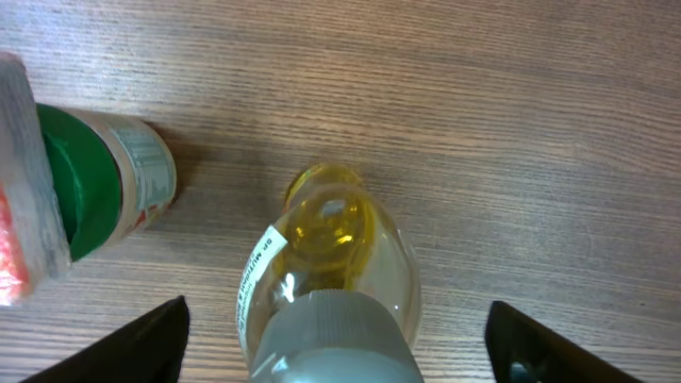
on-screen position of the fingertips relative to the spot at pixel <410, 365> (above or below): Above.
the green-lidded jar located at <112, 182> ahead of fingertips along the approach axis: 0.05 metres.
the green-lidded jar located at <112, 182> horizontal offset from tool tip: Left 0.09 metres.
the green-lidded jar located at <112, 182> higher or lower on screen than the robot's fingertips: Higher.
